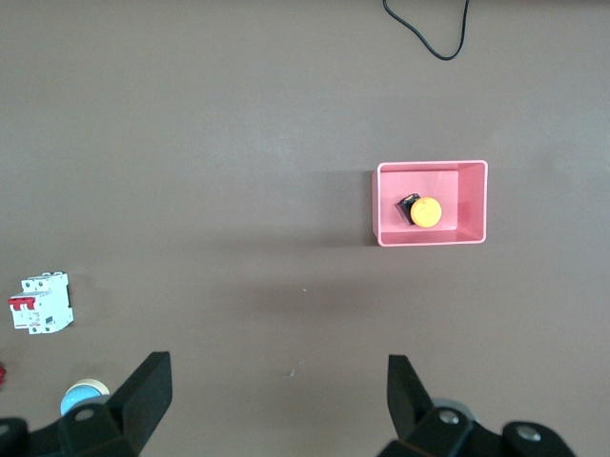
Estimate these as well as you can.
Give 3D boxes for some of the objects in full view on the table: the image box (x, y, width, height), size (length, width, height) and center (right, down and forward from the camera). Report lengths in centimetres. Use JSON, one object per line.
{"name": "white circuit breaker", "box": [8, 272, 65, 62], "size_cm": [7.9, 4.7, 6.8], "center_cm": [-36.2, 10.3, 51.3]}

